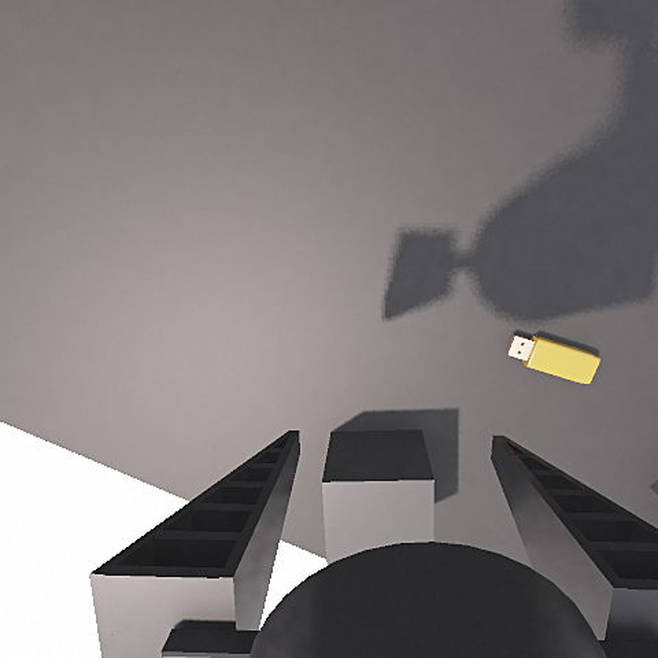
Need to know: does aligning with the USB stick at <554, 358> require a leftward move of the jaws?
nope
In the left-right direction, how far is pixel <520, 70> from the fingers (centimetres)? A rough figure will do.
right: 7cm
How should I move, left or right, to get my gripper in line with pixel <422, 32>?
right
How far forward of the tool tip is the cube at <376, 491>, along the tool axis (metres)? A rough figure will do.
0.05m
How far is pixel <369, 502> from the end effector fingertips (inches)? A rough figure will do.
3in
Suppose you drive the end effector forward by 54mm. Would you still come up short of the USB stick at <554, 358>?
yep
